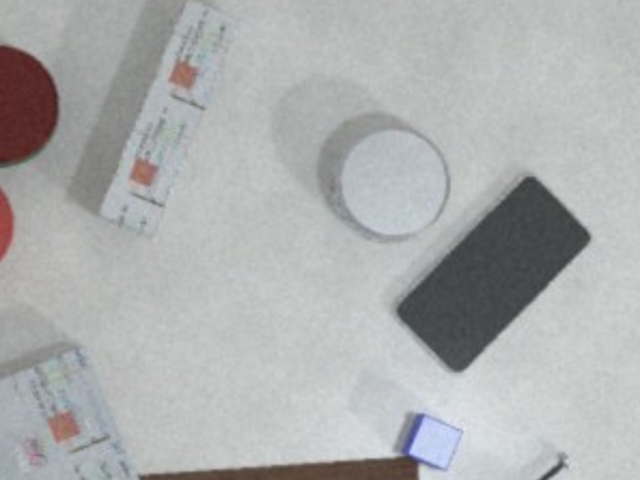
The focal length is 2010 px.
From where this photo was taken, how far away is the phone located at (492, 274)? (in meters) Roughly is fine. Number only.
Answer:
1.5
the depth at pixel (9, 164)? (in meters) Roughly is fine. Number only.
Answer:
1.4
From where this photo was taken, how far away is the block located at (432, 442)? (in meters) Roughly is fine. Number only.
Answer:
1.5
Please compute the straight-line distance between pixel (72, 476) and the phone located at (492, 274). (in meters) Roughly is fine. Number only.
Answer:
0.3
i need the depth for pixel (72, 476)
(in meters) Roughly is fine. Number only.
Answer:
1.4
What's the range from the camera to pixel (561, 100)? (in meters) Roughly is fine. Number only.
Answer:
1.5
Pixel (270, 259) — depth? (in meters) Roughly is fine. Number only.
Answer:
1.5
